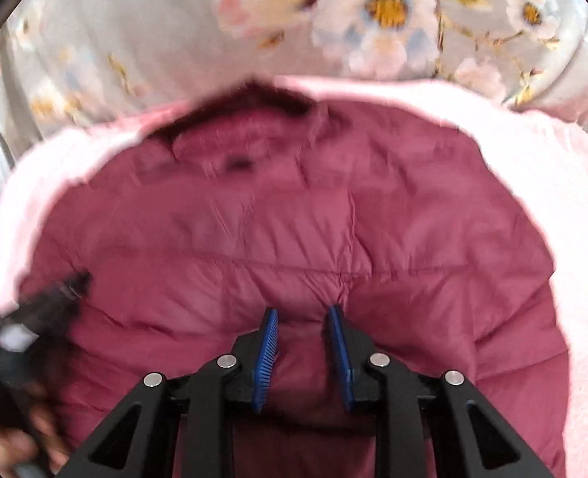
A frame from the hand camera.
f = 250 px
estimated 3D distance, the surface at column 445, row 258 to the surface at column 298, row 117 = 8in
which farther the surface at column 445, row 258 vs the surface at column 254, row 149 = The surface at column 254, row 149
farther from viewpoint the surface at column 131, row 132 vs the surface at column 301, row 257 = The surface at column 131, row 132
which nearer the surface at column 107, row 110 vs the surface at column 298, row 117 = The surface at column 298, row 117
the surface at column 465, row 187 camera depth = 6in
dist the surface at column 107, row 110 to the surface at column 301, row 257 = 22in
